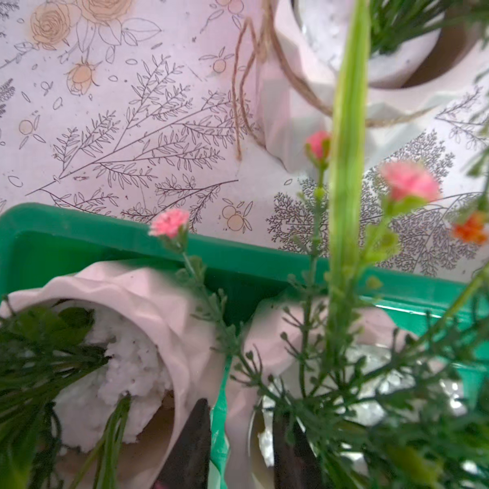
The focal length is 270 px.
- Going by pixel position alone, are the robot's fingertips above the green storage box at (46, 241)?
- No
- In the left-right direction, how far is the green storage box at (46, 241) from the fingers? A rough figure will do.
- Left by 9 cm
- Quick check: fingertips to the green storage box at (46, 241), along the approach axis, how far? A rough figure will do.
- Approximately 5 cm
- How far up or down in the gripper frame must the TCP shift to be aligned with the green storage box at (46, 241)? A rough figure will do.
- Up by 4 cm
